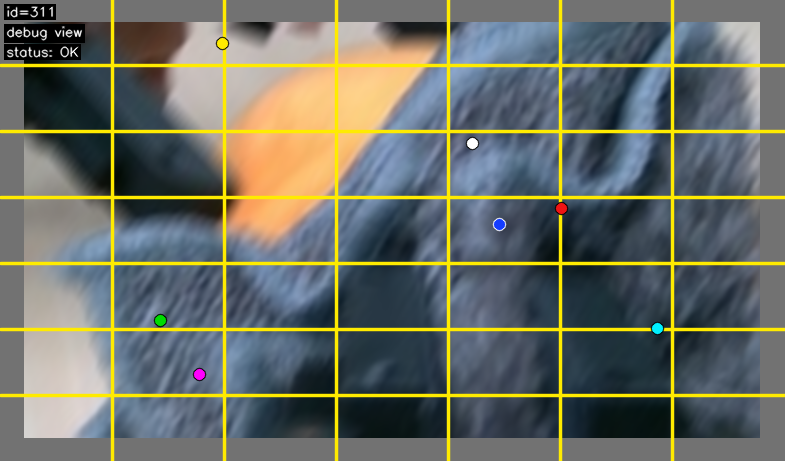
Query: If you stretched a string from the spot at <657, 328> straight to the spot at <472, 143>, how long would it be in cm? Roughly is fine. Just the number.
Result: 3
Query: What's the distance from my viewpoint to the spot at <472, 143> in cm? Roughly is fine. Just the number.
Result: 9
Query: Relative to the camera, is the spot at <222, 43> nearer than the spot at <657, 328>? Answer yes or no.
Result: no
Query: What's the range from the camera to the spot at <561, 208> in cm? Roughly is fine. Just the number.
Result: 9
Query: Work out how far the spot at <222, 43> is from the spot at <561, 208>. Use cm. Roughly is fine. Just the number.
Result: 35
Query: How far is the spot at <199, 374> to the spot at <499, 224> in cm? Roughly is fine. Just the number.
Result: 4
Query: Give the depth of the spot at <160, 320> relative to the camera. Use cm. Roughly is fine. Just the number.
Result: 9
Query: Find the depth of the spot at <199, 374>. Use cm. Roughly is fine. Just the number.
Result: 9
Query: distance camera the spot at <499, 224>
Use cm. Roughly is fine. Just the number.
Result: 9
